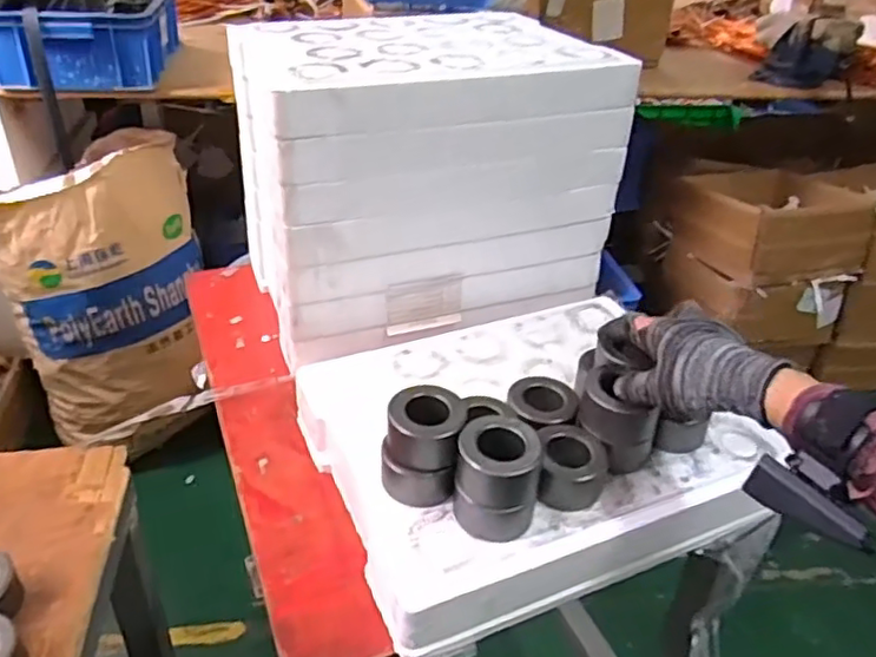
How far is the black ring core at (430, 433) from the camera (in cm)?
53.9
